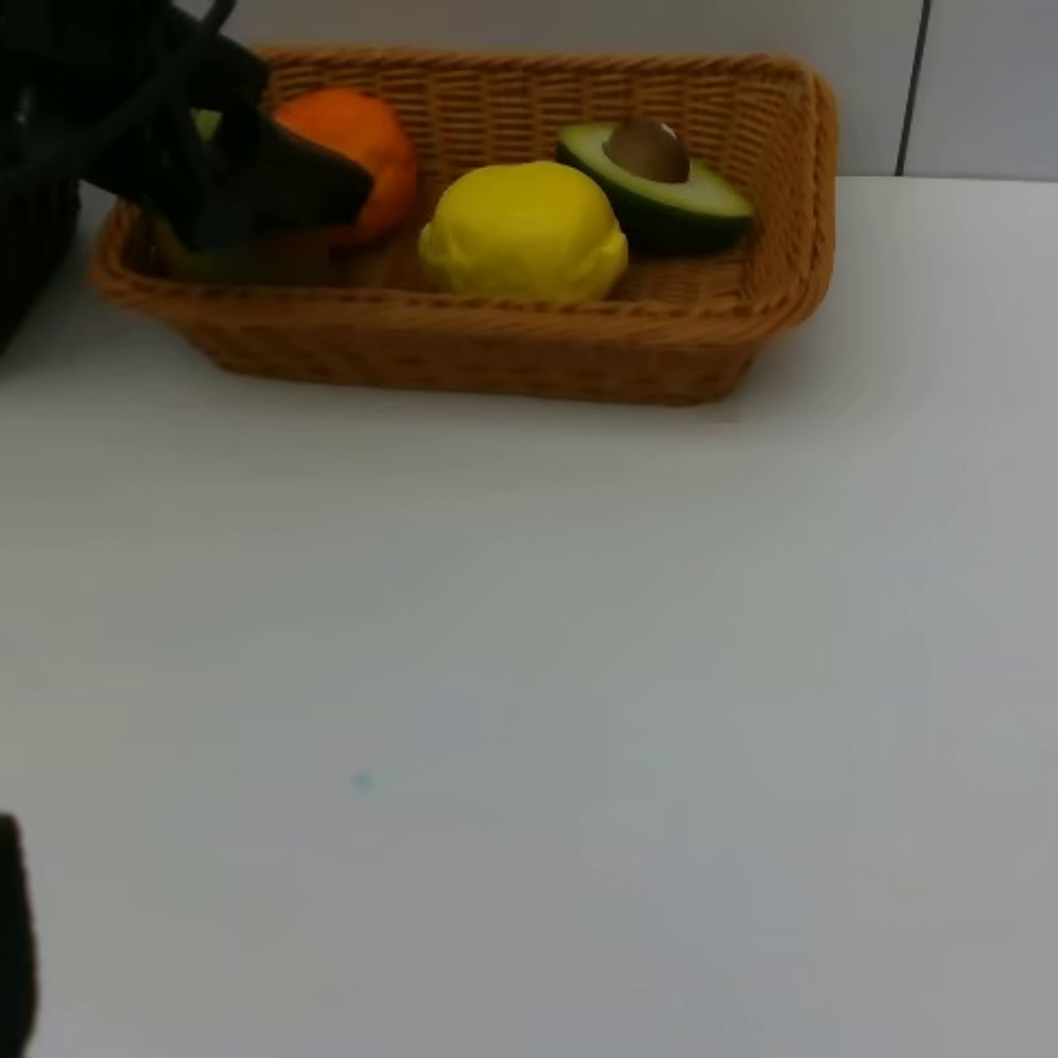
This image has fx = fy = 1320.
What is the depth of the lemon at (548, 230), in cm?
54.6
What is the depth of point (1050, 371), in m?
0.55
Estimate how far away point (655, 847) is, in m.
0.41
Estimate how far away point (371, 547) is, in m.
0.51
